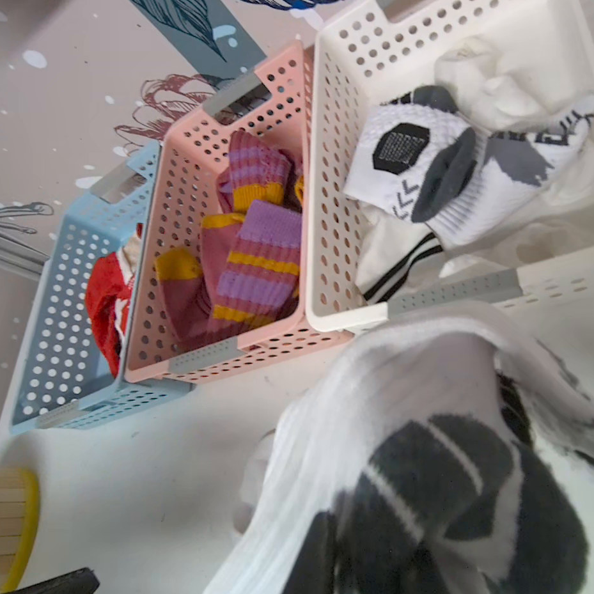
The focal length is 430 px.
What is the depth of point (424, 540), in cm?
7.5
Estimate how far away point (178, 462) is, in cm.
43.7
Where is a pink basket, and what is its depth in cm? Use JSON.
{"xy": [191, 159], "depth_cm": 53.9}
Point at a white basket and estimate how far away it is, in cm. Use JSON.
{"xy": [511, 5], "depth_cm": 39.1}
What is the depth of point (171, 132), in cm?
51.7
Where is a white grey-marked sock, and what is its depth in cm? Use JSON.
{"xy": [523, 159], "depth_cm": 27.7}
